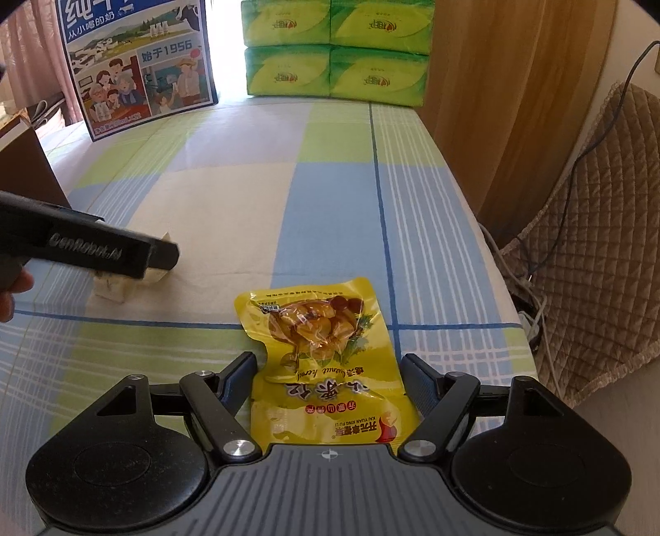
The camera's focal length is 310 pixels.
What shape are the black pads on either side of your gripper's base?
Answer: They are round, like flat discs.
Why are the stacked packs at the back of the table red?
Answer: They aren't red; the stacked packs are green.
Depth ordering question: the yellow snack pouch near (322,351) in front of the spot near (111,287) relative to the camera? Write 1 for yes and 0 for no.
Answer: 1
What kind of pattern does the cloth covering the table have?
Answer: Plaid
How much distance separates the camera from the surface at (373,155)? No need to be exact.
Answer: About 0.29 metres.
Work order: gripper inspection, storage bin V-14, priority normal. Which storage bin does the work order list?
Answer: Bin V-14
